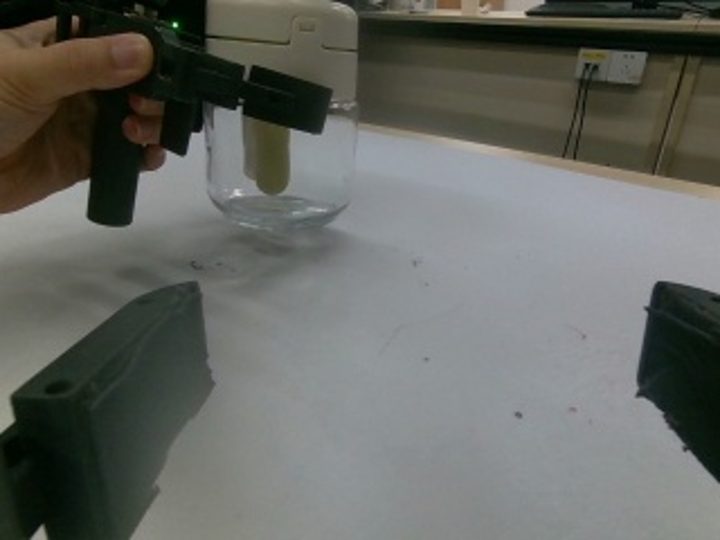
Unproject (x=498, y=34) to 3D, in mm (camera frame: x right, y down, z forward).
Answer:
(403, -682, 1398)

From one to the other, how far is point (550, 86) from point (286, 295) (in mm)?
1371

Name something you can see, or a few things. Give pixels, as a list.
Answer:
- glass jar [275, 169]

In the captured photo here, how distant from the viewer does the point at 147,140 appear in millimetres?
253

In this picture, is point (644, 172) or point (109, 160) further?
point (644, 172)

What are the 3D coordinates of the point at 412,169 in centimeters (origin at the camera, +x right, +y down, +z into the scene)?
(4.8, -8.9, 43.6)

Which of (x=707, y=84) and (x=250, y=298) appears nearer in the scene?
(x=250, y=298)

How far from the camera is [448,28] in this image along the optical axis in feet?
4.80

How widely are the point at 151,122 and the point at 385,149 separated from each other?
0.27 metres

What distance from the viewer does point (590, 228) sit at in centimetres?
32.6

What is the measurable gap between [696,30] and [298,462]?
1450mm

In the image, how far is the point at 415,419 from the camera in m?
0.19

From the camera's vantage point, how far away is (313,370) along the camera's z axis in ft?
0.70

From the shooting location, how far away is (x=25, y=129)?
21.7cm

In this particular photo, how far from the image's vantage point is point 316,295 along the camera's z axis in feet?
0.86

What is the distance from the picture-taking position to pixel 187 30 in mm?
256

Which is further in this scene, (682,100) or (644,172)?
(644,172)

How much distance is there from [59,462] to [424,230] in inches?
11.13
